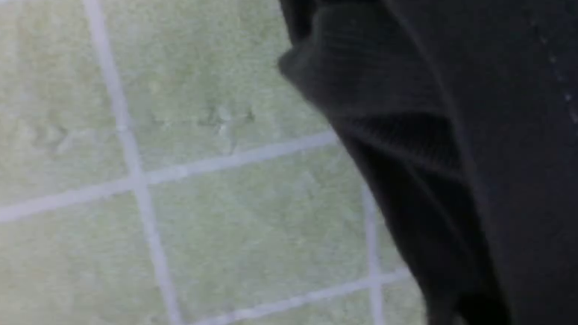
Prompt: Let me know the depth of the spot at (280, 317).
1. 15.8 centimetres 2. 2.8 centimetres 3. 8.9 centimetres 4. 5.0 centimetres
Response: 1

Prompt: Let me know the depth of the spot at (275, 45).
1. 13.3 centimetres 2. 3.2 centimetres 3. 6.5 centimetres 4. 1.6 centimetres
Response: 1

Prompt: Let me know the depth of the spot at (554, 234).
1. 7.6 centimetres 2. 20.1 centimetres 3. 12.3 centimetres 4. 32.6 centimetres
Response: 1

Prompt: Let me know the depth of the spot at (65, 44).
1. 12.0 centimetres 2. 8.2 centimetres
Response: 1

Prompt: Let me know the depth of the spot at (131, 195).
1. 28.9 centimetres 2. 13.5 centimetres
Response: 2

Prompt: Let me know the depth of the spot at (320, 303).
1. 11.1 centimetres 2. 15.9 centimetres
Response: 2

